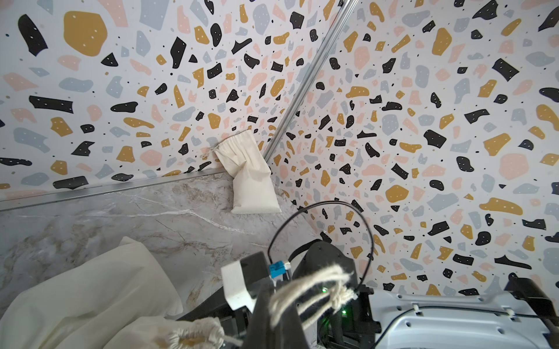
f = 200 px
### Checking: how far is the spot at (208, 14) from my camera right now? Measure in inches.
16.3

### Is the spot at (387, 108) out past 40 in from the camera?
No

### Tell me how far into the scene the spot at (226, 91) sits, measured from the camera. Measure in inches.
22.5

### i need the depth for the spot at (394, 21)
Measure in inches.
23.2

